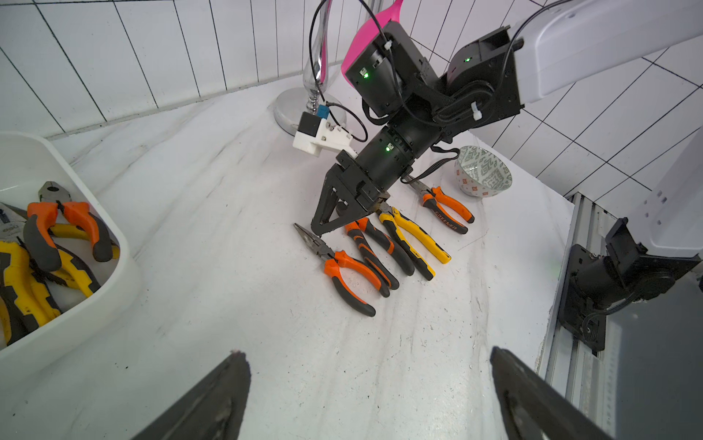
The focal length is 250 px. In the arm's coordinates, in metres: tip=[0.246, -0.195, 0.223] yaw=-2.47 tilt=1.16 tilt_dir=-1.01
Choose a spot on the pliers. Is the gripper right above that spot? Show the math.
Pliers: pixel (335, 260)
Going straight down, the gripper lands at: (313, 405)
Error right in the image: about 0.011 m
Error up in the image: about 0.154 m
Image right, in the arm's axes = (cos(yaw), sin(yaw)) = (cos(-2.47), sin(-2.47)) = (-0.783, -0.622)
Image up, in the arm's axes = (-sin(yaw), cos(yaw)) = (0.622, -0.783)
Move = error right * image right + error up * image up = 0.011 * (-0.783, -0.622) + 0.154 * (0.622, -0.783) = (0.087, -0.127) m
Goal = tip + move = (0.246, -0.195) + (0.087, -0.127) = (0.333, -0.322) m
Distance to move = sqrt(0.087^2 + (-0.127)^2) = 0.154 m
Lined up (within 0.02 m)? 0.154 >= 0.02, so no
